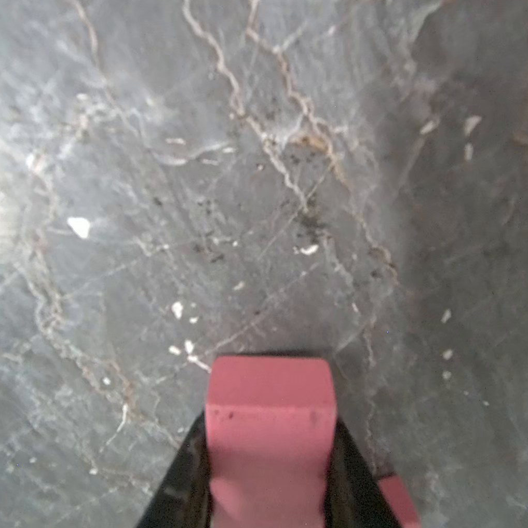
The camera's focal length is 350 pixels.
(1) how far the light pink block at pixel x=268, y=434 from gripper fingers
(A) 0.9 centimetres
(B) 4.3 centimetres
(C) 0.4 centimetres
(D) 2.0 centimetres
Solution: (D) 2.0 centimetres
